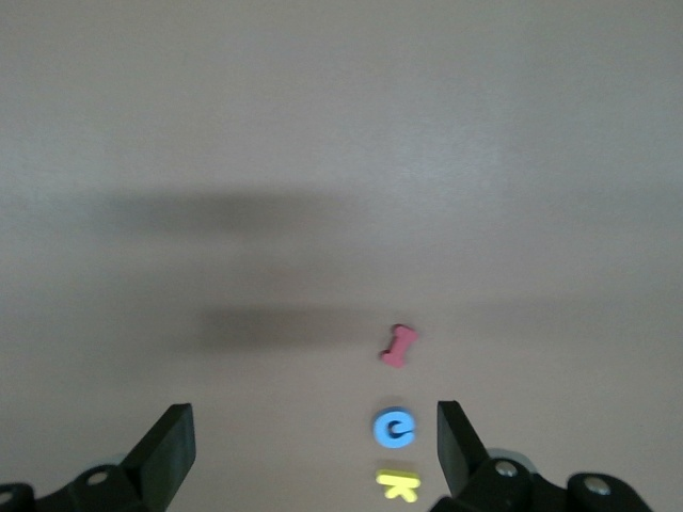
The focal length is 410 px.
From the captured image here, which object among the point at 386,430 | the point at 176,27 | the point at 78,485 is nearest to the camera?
the point at 78,485

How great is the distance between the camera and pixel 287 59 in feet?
0.92

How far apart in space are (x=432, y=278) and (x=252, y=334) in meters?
0.14

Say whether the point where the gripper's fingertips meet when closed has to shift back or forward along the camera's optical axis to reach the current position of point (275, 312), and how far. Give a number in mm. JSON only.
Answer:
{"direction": "forward", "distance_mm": 146}

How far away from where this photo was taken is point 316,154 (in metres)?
0.29

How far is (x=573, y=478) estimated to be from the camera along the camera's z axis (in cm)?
9.9

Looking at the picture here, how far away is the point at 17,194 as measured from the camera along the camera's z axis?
11.34 inches

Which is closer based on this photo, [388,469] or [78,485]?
[78,485]

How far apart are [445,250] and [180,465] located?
8.96 inches

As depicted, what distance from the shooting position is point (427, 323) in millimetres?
316

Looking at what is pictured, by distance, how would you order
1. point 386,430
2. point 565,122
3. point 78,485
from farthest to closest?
point 386,430, point 565,122, point 78,485

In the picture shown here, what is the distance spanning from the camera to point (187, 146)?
28.8 centimetres

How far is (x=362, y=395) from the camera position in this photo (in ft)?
1.06

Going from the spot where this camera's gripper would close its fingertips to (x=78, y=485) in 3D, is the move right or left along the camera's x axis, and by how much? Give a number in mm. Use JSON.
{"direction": "left", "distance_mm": 54}

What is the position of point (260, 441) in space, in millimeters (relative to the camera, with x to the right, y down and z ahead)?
(-66, 146, 326)

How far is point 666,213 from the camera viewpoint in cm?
31.0

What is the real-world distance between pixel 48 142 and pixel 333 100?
0.655 ft

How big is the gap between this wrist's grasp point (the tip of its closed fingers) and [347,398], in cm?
16.8

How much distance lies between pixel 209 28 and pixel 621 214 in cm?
32.6

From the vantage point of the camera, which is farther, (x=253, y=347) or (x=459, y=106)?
(x=253, y=347)

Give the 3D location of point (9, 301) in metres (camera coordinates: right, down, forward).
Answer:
(-0.245, 0.032, 0.300)

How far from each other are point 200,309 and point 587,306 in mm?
297

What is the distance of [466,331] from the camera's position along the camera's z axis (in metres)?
0.32

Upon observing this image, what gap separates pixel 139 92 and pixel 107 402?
0.761 ft

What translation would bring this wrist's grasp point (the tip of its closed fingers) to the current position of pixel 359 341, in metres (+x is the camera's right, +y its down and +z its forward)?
(0.023, 0.005, 0.153)

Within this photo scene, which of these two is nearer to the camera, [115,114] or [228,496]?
[115,114]

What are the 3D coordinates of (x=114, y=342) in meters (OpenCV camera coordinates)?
(-0.172, 0.064, 0.308)
